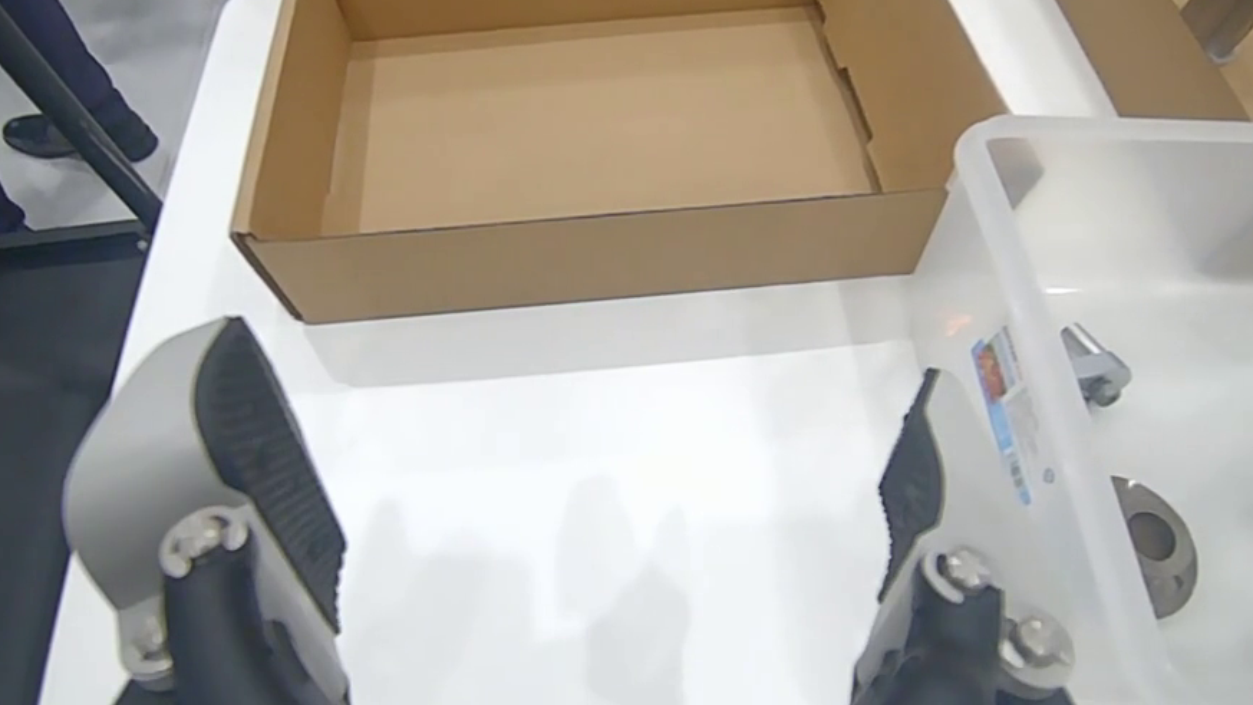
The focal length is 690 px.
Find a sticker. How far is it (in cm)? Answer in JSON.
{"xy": [996, 363], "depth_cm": 23.4}
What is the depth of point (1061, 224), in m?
0.284
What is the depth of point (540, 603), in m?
0.260
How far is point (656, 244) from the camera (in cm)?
28.4
